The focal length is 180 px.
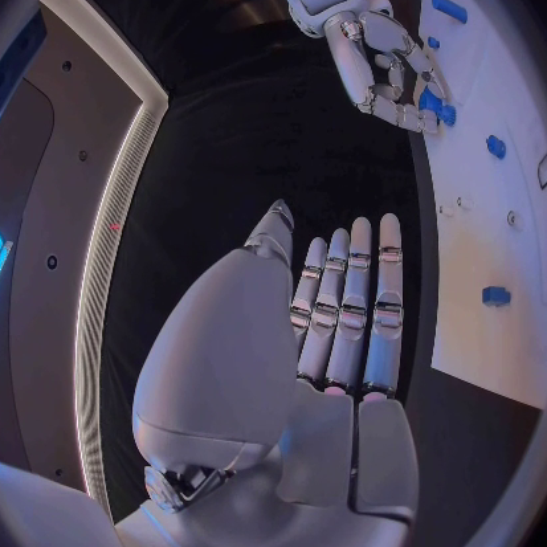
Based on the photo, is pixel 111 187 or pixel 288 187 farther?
pixel 111 187

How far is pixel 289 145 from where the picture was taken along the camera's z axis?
2.393 ft

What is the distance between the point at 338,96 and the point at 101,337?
1.897m

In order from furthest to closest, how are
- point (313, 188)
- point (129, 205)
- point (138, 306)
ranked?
point (129, 205) → point (138, 306) → point (313, 188)

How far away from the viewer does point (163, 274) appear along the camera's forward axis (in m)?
0.792

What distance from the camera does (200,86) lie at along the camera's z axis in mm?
1117

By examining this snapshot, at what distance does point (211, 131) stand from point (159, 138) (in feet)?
2.028

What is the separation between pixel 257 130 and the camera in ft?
2.631

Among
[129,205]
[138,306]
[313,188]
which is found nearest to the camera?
[313,188]

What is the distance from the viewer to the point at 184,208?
834 millimetres

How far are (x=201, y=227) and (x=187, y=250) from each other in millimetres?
113

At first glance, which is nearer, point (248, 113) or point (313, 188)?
point (313, 188)

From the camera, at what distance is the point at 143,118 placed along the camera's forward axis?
1.068m

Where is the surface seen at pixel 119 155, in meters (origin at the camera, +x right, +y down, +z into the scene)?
(-1.171, -0.739, 0.951)

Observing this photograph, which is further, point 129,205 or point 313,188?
point 129,205

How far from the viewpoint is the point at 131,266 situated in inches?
35.15

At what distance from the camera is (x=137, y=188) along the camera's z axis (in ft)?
3.481

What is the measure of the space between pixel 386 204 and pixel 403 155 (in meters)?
0.221

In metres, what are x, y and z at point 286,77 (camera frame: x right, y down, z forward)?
(0.101, -0.935, 0.835)

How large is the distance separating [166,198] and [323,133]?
892 mm

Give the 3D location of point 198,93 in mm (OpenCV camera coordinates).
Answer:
(-585, -1176, 1094)

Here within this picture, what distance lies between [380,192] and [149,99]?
1.886 m

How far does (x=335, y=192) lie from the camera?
2.064ft
